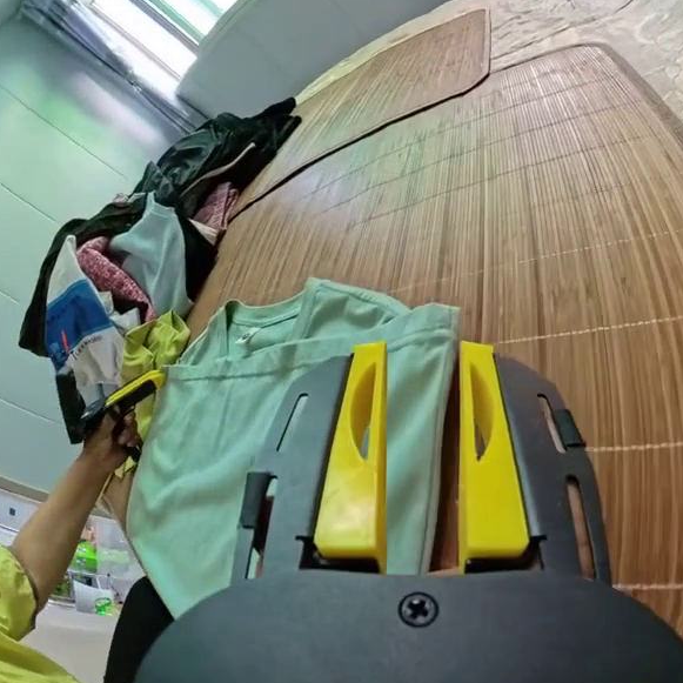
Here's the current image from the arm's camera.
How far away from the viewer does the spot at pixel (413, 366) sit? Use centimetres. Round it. approximately 23 cm
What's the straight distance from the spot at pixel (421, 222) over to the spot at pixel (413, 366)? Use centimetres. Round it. approximately 17 cm
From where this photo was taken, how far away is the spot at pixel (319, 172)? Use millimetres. approximately 574 mm
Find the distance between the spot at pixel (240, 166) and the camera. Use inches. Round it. approximately 35 in
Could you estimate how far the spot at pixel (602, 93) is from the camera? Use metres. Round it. approximately 0.22 m
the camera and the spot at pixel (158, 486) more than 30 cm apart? yes
